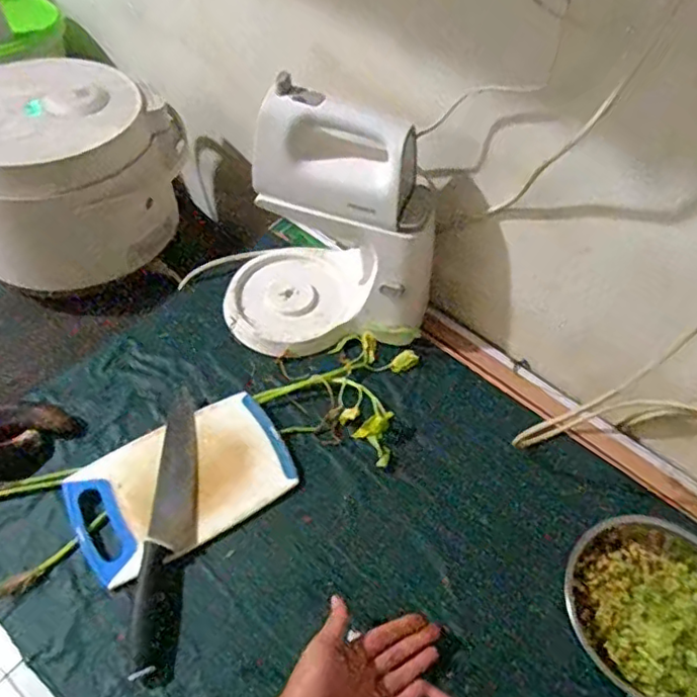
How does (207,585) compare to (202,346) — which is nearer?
(207,585)

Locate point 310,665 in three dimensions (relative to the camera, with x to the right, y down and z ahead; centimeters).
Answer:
(-3.4, 28.1, 54.6)

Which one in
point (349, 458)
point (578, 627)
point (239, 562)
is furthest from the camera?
point (349, 458)

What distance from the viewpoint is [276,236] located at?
0.977 m

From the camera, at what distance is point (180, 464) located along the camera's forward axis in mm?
705

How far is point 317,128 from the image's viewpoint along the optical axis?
2.242 feet

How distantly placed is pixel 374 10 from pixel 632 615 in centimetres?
72.7

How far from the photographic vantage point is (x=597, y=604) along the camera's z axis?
0.631 metres

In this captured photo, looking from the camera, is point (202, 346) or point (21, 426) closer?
point (21, 426)

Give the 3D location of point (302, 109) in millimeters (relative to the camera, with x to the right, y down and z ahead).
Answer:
(-49, -258, 660)

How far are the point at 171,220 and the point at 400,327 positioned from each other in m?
0.425

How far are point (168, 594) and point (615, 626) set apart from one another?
0.458m

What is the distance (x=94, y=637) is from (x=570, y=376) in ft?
2.078

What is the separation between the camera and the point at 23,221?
2.648 ft

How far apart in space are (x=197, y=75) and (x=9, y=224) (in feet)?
1.449

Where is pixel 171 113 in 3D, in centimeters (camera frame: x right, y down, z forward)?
(-27.5, -36.5, 95.2)

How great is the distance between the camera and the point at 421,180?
76.1 cm

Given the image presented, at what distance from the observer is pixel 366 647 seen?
587 mm

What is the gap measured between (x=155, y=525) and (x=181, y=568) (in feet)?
0.175

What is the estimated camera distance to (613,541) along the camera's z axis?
2.226ft

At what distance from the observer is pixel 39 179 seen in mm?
770

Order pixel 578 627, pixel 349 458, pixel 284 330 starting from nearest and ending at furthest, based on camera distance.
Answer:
pixel 578 627
pixel 349 458
pixel 284 330

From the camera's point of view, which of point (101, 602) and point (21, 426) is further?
point (21, 426)
